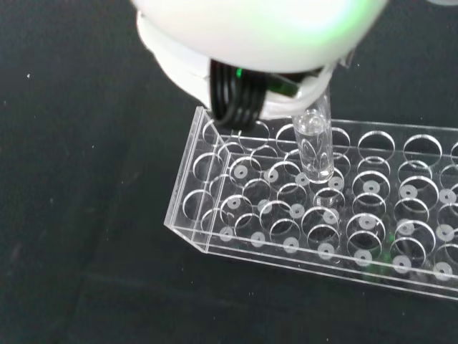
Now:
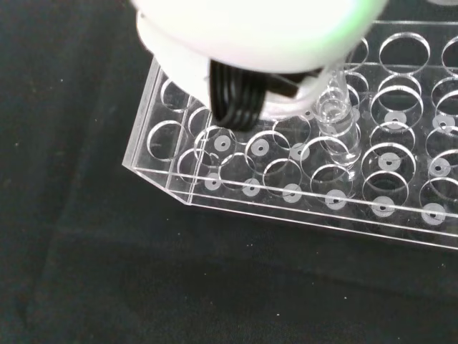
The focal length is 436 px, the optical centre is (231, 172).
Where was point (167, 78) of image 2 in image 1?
[197, 156]
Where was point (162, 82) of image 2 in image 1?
[195, 157]
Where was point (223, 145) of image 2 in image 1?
[234, 203]
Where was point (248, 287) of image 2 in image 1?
[255, 324]
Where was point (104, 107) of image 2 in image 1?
[130, 171]
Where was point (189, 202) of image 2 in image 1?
[206, 250]
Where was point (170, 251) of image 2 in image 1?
[188, 294]
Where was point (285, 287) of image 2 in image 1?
[285, 324]
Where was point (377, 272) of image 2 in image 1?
[359, 312]
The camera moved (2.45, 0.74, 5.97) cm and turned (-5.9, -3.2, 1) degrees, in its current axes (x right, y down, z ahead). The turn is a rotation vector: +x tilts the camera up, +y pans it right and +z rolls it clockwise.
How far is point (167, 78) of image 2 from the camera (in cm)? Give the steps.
In image 1: (197, 156)
Lens distortion: small
Corrected for the turn = (197, 156) rotated by (5.9, 3.2, -1) degrees = (221, 111)
Disparity in x = 221 - 167 = 54 px
Pixels from centre = 221 - 231 = -10 px
Depth = (focal length * move right - pixels from centre * move ahead) / disparity = (436 * 2.45 - (-10) * 5.97) / 54 = (1068.2 - (-59.7)) / 54 = 1127.9 / 54 = 20.9 cm
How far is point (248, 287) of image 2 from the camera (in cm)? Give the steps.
In image 1: (255, 324)
Lens distortion: small
Corrected for the turn = (255, 324) rotated by (5.9, 3.2, -1) degrees = (281, 275)
Disparity in x = 281 - 248 = 33 px
Pixels from centre = 281 - 231 = 50 px
Depth = (focal length * move right - pixels from centre * move ahead) / disparity = (436 * 2.45 - 50 * 5.97) / 33 = (1068.2 - 298.5) / 33 = 769.7 / 33 = 23.3 cm
